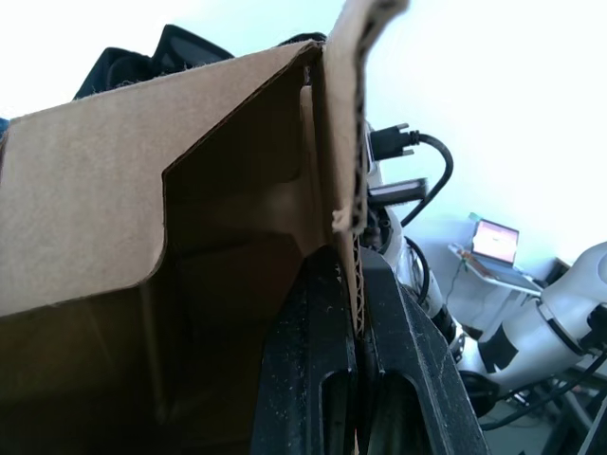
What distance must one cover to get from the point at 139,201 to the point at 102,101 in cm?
2.5

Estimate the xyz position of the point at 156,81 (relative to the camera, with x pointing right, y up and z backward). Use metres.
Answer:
(-0.031, 0.030, -0.077)

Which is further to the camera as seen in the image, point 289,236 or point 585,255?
point 585,255

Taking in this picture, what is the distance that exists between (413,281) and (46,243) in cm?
28.9

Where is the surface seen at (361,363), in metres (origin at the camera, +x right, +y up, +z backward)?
(0.010, -0.024, -0.065)

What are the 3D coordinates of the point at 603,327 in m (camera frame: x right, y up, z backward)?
(0.245, -0.085, -0.300)

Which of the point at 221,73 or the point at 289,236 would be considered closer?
the point at 221,73

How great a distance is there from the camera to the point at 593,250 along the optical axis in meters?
0.317

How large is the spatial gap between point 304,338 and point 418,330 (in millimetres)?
21

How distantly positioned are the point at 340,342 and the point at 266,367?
0.013 meters

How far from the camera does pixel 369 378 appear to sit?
6.2 centimetres

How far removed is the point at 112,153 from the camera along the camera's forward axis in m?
0.075

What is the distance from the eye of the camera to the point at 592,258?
314mm

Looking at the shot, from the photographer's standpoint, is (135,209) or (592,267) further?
(592,267)

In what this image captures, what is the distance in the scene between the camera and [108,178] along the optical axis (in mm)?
74

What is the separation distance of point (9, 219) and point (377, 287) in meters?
0.076

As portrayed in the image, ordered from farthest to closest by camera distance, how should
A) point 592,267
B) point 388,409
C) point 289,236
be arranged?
1. point 592,267
2. point 289,236
3. point 388,409

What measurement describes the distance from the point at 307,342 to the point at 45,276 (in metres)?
0.053

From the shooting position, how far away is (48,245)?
73 millimetres

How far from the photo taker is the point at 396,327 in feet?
0.213

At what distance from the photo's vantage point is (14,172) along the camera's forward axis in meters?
0.079

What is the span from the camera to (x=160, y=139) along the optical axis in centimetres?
7.4

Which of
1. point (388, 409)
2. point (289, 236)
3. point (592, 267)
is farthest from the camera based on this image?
point (592, 267)
